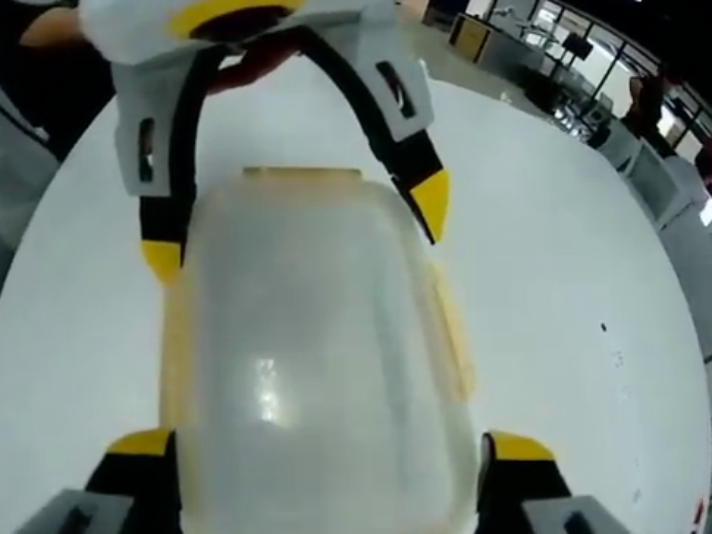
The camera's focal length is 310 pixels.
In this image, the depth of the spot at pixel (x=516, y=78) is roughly 3478 millimeters.
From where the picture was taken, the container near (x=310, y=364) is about 146 millimeters away.
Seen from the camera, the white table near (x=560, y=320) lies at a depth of 240 millimeters.
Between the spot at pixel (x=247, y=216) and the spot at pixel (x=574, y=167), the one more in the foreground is the spot at pixel (x=247, y=216).
